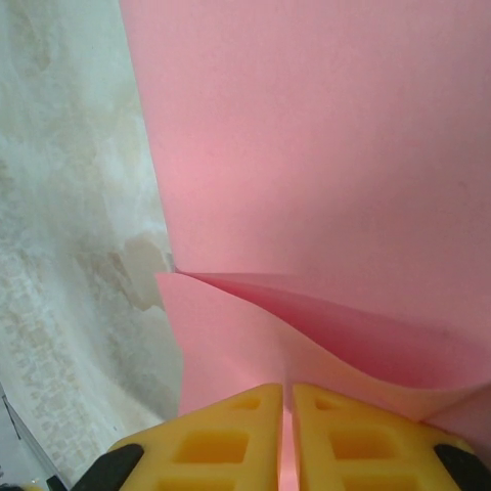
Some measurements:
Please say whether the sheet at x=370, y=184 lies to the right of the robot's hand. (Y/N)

Y

